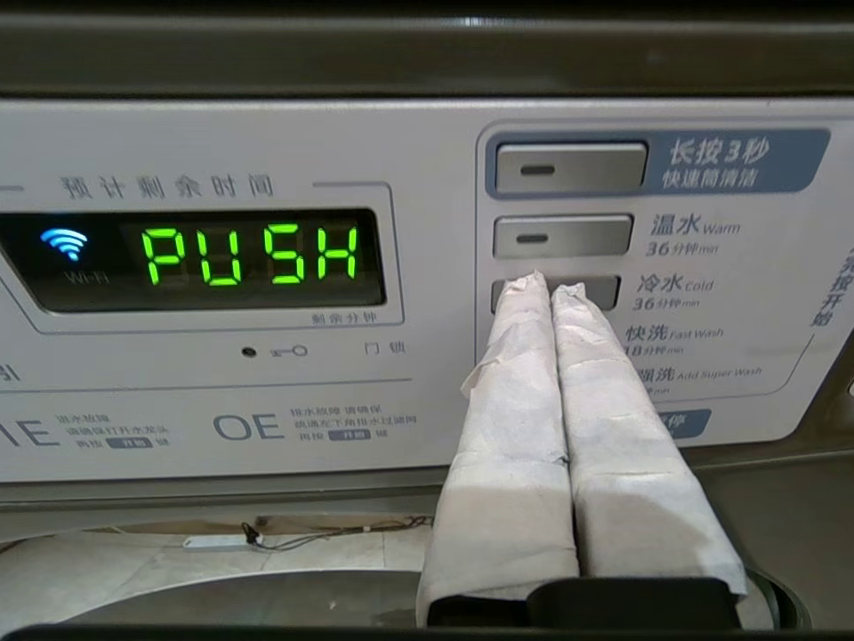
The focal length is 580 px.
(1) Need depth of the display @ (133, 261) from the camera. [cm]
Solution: 11.1 cm
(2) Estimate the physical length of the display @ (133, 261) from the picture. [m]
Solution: 0.070 m
